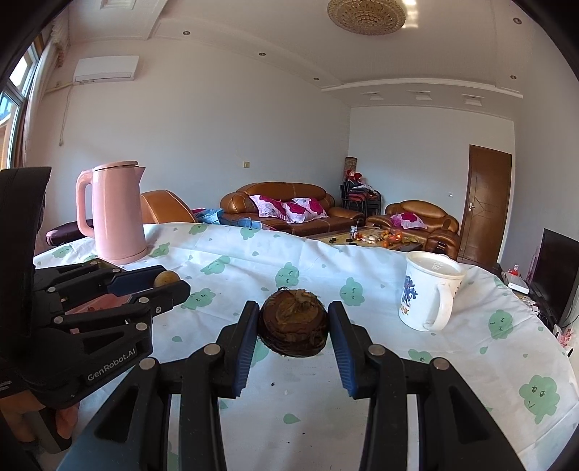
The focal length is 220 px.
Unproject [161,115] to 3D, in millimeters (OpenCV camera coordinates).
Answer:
(-1502, -1547, 1885)

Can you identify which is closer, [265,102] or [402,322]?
[402,322]

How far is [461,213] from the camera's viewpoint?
3.077 m

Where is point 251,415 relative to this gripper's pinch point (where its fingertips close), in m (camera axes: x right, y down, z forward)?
(-0.035, 0.103, 0.019)

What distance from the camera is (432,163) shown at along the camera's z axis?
3.266m

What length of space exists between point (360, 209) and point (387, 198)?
704 millimetres

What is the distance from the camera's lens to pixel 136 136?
177.1 centimetres

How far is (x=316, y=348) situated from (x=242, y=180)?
3.086 m

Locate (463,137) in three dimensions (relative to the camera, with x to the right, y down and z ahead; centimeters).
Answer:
(307.8, -200.9, 272.8)

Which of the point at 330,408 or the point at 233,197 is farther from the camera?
the point at 233,197

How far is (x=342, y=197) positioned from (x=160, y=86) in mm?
3718

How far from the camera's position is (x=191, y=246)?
0.471 m

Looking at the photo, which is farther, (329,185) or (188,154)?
(329,185)

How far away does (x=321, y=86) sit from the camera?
3.328 meters

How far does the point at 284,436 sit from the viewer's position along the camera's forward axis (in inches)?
5.13

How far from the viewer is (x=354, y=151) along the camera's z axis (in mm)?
4360

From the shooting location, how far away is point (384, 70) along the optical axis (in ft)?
7.898

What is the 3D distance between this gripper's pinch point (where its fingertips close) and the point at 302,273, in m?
0.286

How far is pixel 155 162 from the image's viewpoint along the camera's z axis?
2.037 meters

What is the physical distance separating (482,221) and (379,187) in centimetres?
218.7

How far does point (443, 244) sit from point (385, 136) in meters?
2.521

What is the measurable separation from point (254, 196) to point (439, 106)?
380.8 cm

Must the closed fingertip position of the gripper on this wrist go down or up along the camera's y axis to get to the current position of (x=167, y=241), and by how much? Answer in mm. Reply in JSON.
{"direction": "up", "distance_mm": 56}

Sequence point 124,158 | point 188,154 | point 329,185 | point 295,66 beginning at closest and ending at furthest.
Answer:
1. point 124,158
2. point 188,154
3. point 295,66
4. point 329,185

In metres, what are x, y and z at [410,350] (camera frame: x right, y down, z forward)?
(0.149, 0.127, 0.231)

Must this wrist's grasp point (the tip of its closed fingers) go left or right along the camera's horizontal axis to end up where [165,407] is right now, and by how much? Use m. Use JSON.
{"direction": "left", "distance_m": 0.047}

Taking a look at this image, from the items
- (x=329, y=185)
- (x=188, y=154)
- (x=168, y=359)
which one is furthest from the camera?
(x=329, y=185)
